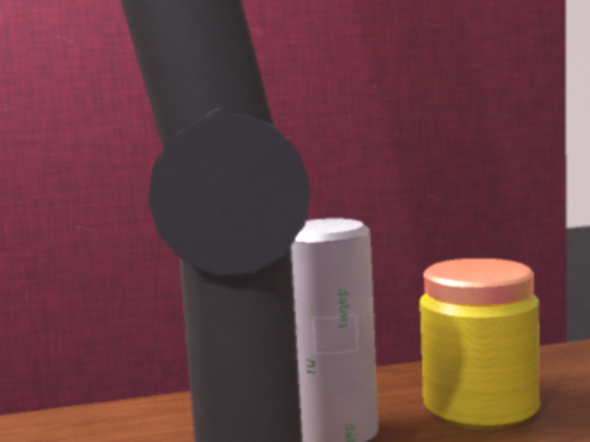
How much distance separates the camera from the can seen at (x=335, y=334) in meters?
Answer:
0.461
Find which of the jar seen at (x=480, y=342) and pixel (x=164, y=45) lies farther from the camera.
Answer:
jar seen at (x=480, y=342)
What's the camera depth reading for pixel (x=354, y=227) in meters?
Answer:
0.467
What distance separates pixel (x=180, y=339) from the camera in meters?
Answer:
0.943
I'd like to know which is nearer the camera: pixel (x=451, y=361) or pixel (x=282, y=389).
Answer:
pixel (x=282, y=389)
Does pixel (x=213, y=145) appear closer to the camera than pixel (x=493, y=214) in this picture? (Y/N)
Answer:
Y.
